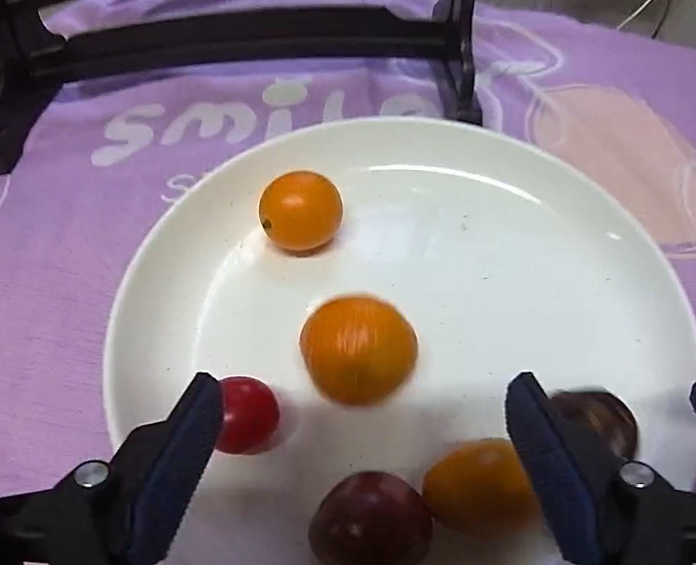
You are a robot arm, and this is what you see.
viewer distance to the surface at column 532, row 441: 10 centimetres
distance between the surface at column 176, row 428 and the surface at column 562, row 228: 21 centimetres
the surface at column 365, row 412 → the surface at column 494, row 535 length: 7 centimetres
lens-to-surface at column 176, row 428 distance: 9 centimetres
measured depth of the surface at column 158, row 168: 26 centimetres
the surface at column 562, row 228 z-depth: 23 centimetres
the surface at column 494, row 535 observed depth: 14 centimetres
